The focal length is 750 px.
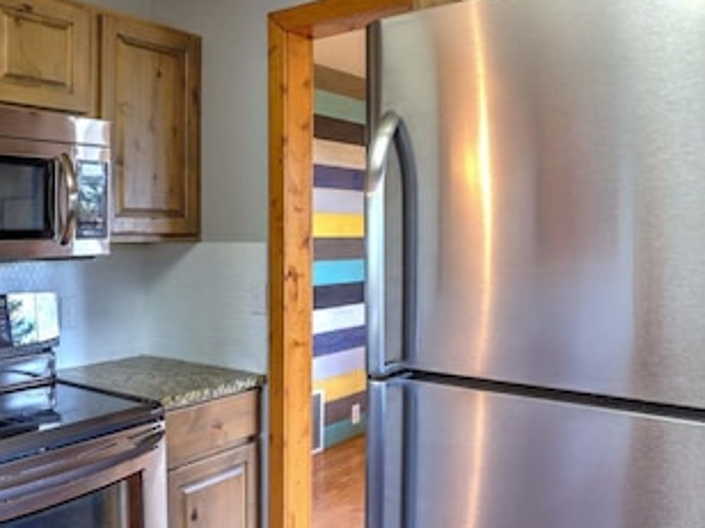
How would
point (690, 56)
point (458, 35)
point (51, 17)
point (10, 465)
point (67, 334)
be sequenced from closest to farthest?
point (690, 56) → point (458, 35) → point (10, 465) → point (51, 17) → point (67, 334)

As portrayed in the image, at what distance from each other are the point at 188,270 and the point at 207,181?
1.14ft

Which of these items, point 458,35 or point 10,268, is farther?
point 10,268

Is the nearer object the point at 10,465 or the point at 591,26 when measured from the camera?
the point at 591,26

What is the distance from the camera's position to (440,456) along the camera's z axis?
1.20 metres

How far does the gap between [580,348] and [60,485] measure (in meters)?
1.39

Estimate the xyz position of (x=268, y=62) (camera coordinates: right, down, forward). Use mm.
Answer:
(-294, -691, 2631)

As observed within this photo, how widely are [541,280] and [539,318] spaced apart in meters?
0.06

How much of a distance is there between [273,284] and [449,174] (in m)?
1.47

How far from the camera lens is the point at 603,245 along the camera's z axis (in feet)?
3.47

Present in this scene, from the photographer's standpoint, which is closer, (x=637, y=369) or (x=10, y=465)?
(x=637, y=369)

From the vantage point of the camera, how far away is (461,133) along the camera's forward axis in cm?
119

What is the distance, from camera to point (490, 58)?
1.17 m

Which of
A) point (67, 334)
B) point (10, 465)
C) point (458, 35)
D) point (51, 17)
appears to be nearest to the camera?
point (458, 35)

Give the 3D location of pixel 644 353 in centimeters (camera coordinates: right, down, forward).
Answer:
(39, 12, 102)

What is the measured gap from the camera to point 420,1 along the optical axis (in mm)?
1504

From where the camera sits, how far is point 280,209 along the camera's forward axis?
2.58 meters

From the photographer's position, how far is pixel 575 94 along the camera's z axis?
1093 millimetres

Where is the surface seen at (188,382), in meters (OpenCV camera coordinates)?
(-0.55, 0.40, 2.45)

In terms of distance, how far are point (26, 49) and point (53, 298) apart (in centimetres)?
83

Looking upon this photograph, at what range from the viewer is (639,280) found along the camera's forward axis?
103 cm

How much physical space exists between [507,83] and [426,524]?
2.33ft

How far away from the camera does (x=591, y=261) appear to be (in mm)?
1066
